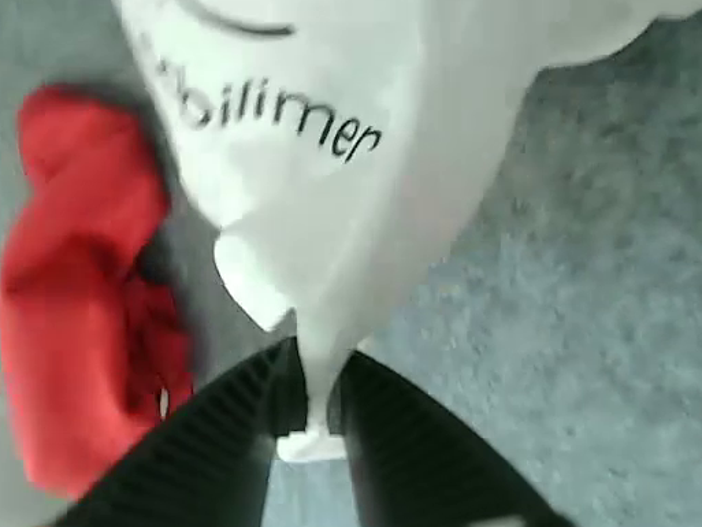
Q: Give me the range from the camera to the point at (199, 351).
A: 0.326 m.
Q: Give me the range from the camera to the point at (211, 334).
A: 0.313 m.
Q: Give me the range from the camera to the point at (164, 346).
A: 0.309 m.
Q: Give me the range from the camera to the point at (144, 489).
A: 0.088 m.
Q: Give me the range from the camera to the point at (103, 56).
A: 0.267 m.
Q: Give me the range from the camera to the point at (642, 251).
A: 0.177 m.
